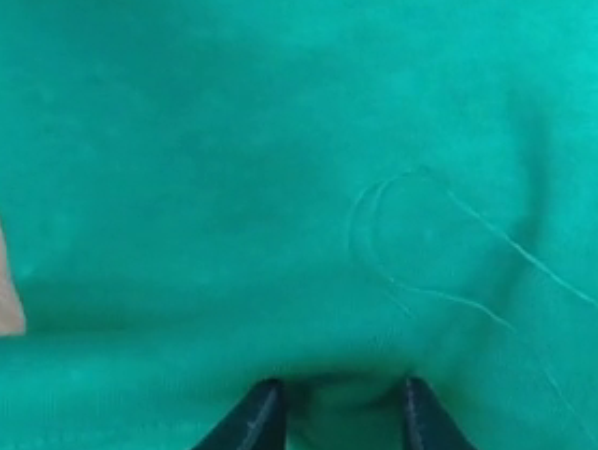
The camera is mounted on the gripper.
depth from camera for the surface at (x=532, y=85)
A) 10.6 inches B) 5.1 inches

B

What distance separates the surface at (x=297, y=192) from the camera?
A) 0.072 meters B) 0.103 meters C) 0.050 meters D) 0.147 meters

D

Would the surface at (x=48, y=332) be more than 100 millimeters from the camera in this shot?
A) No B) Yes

B

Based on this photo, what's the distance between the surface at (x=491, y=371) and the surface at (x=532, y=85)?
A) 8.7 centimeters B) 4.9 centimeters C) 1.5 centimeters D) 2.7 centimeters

B

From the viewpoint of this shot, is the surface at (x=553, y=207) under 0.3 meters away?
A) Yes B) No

A

